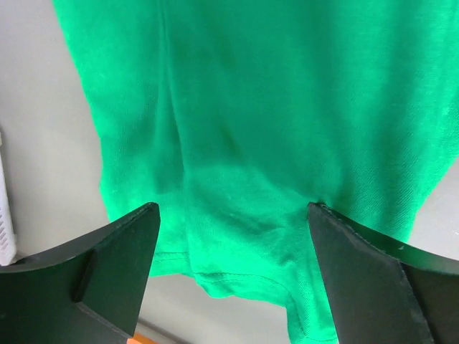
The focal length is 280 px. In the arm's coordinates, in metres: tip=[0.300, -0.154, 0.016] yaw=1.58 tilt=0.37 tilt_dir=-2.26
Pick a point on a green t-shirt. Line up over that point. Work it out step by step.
Green t-shirt: pixel (241, 111)
Spot straight below the gripper: (237, 202)
Error right in the image: about 0.001 m
Error up in the image: about 0.053 m
Image right, in the arm's axes = (cos(yaw), sin(yaw)) = (cos(1.58), sin(1.58)) = (-0.009, 1.000)
Image up, in the arm's axes = (-sin(yaw), cos(yaw)) = (-1.000, -0.009)
Move = error right * image right + error up * image up = 0.001 * (-0.009, 1.000) + 0.053 * (-1.000, -0.009) = (-0.053, 0.001) m
Target = tip + move = (0.300, -0.154) + (-0.053, 0.001) = (0.247, -0.153) m
Length of the move = sqrt((-0.053)^2 + 0.001^2) = 0.053 m
Lined up before moving (within 0.02 m)? 0.053 >= 0.02, so no
